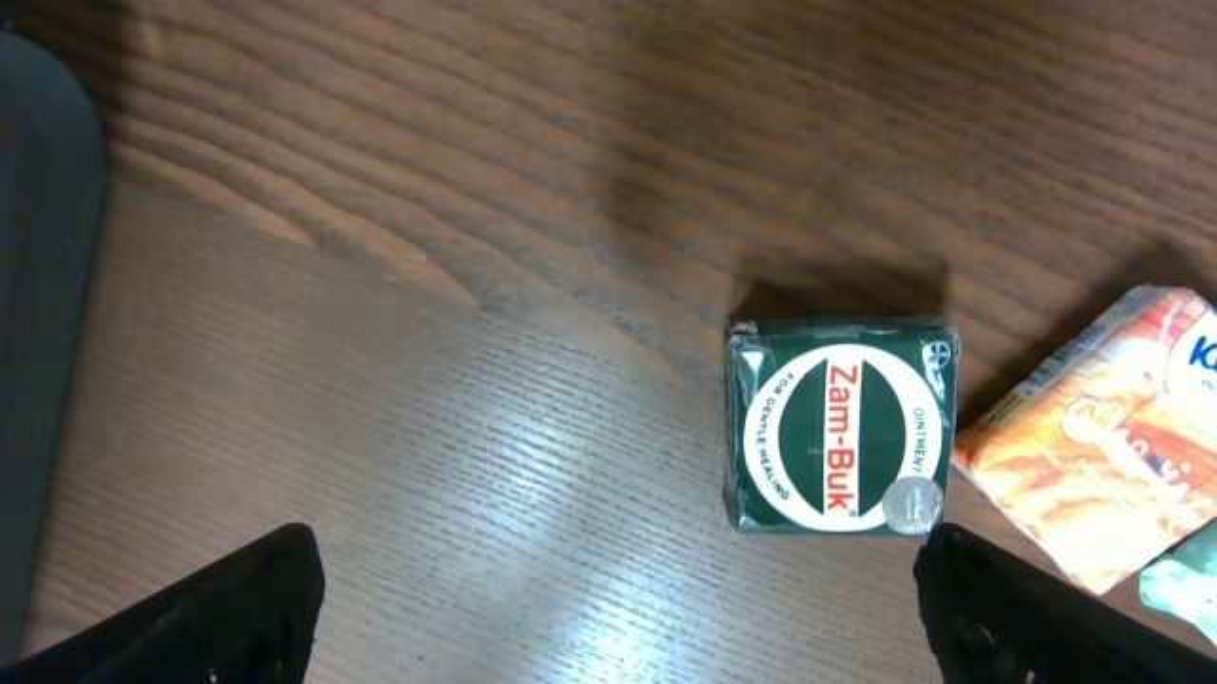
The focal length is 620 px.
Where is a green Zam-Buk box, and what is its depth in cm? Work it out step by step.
Position in the image: (839, 382)
Endpoints: (729, 425), (953, 425)
Apparent span = 953 − 729 = 224 px
True span ≈ 6.2 cm
Distance from the camera = focal length × true span ÷ apparent span = 620 × 6.2 ÷ 224 = 17.2 cm
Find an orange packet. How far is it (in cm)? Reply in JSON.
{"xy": [1088, 455], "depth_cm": 16.6}
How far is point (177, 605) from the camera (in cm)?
7.1
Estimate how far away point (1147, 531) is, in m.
0.167
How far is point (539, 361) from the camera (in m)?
0.208
